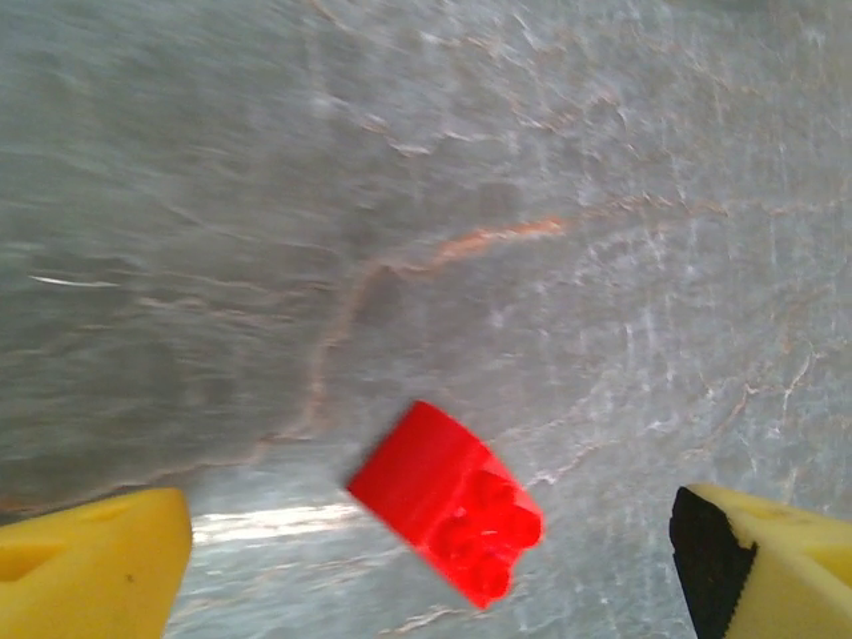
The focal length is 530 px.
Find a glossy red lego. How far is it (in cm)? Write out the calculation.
Location: (433, 482)
Endpoints: (385, 439), (517, 558)
Span in the image = √((517 − 385)² + (558 − 439)²) = 178 px
Real span ≈ 4.9 cm
Depth = focal length × real span ÷ span in the image = 530 × 4.9 ÷ 178 = 14.6 cm
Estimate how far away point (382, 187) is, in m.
0.137
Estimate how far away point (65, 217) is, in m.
0.099
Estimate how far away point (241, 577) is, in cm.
12.2
